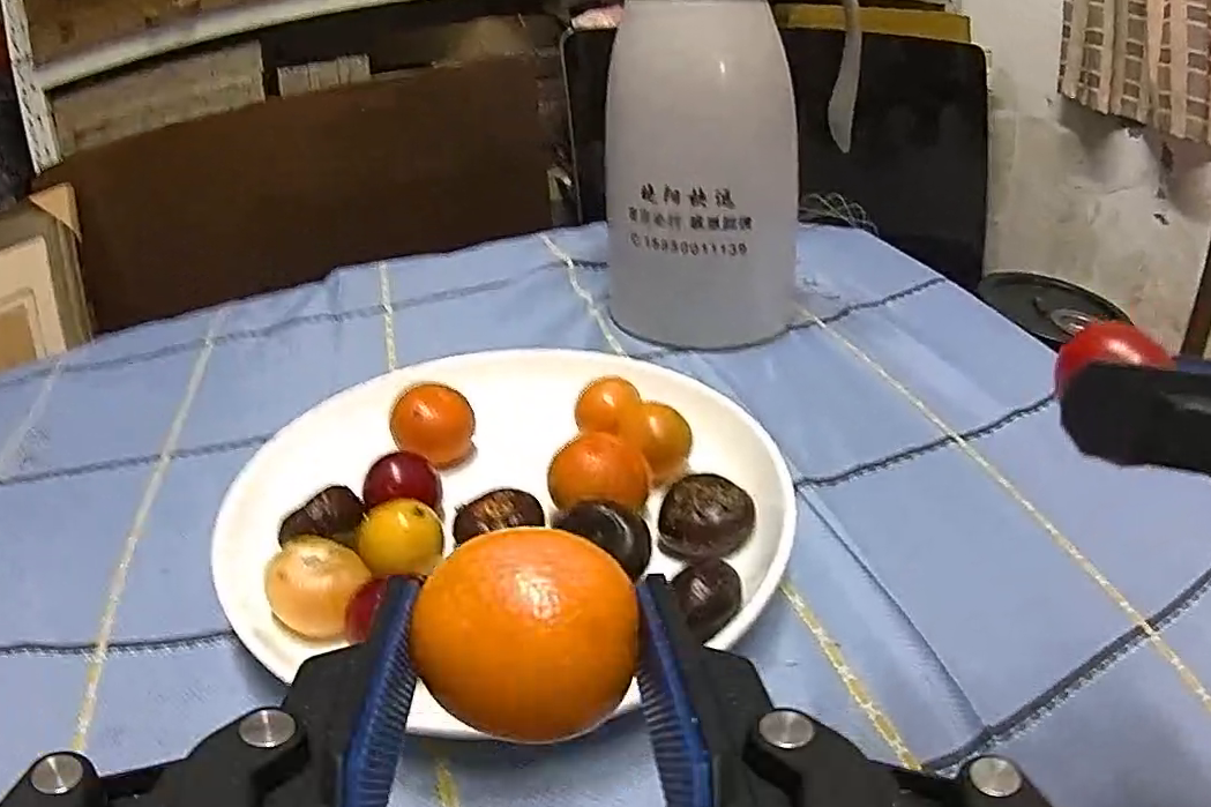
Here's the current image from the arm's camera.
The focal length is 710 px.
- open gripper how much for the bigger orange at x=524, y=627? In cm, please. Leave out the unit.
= 3.5
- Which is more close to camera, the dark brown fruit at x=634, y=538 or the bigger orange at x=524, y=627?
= bigger orange
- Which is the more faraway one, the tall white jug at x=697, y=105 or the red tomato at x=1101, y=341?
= tall white jug
